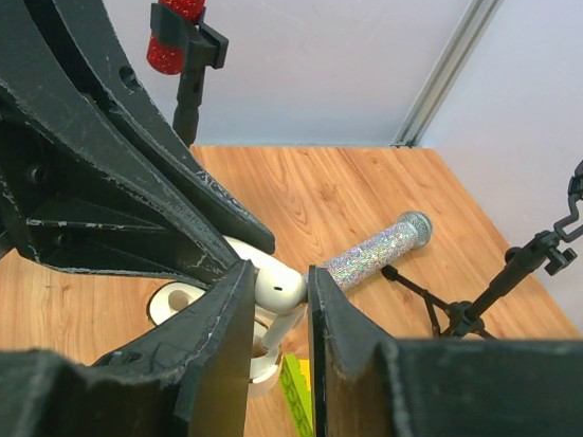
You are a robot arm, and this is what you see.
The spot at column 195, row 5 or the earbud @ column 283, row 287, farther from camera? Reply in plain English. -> Comparing the spot at column 195, row 5 with the earbud @ column 283, row 287, the object at greater depth is the spot at column 195, row 5.
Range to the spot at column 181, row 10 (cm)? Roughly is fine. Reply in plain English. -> The spot at column 181, row 10 appears at a camera distance of 40 cm.
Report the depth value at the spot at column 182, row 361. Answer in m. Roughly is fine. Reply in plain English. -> The estimated depth of the spot at column 182, row 361 from the camera is 0.07 m.
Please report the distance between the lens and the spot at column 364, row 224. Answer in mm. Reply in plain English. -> Measured from the camera, the spot at column 364, row 224 is 629 mm away.
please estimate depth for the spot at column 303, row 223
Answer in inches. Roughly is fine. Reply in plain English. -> Seen from the camera, the spot at column 303, row 223 lies at a depth of 23 in.
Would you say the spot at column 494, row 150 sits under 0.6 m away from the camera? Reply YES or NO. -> NO
